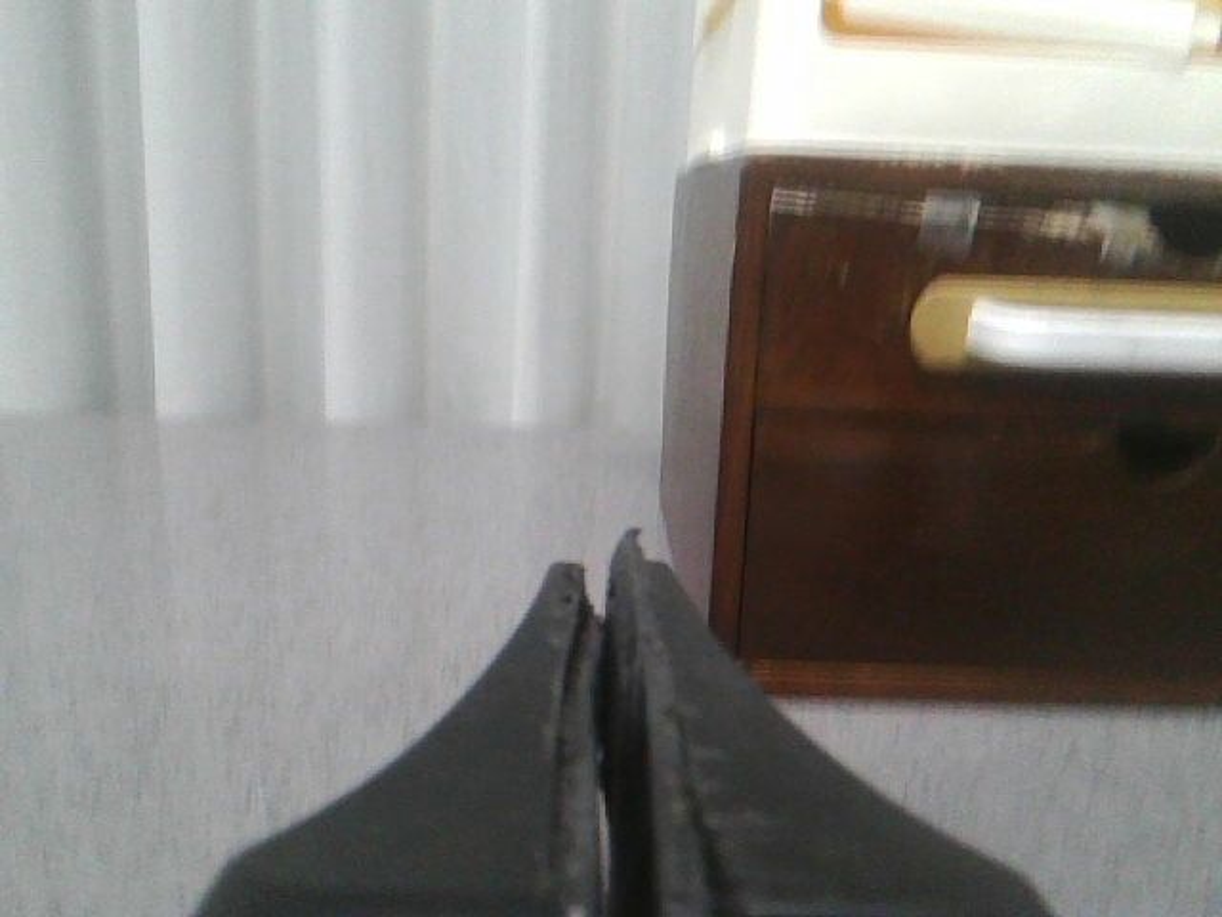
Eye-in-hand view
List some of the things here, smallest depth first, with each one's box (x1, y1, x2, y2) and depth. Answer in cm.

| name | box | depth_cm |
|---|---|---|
| dark brown wooden cabinet | [663, 159, 1222, 703] | 36.7 |
| white curtain | [0, 0, 691, 430] | 76.0 |

